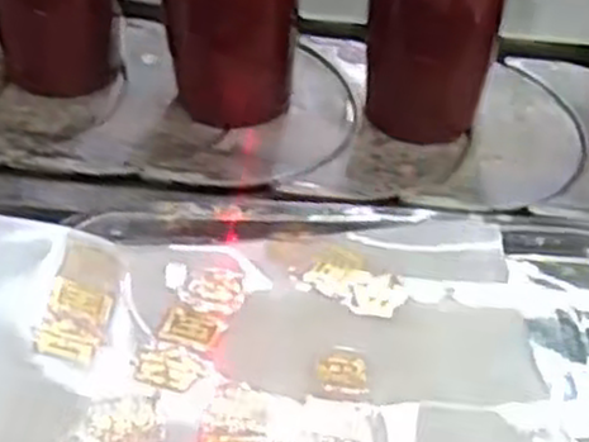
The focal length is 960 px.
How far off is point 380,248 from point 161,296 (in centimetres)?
11.3

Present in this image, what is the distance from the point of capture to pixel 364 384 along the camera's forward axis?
42.8 cm

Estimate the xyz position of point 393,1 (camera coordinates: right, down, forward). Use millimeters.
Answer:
(59, -131, 562)

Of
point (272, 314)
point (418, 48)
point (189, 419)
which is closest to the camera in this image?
point (189, 419)

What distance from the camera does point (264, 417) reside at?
412 millimetres

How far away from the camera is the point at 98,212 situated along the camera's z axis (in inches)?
19.18

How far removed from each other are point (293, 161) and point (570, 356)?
0.220 meters

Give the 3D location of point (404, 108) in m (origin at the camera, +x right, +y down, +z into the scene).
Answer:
(0.069, -0.071, 0.596)

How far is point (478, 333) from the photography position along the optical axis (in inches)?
17.72

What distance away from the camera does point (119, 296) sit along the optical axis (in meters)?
0.455

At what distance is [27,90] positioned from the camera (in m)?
0.627

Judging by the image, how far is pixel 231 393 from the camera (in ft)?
1.381

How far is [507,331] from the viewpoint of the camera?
1.483ft

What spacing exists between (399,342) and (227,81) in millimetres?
222

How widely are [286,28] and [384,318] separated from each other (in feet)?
0.715

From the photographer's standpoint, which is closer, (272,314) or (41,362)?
(41,362)

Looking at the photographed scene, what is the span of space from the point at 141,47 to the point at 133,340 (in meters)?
0.294

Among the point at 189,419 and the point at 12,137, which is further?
the point at 12,137

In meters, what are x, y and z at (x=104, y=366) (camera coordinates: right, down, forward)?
(-0.080, 0.062, 0.420)

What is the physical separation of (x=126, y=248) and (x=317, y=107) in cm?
20.5

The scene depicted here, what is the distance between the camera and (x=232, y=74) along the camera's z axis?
58.9 centimetres

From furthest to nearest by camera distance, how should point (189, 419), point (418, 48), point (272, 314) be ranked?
point (418, 48)
point (272, 314)
point (189, 419)
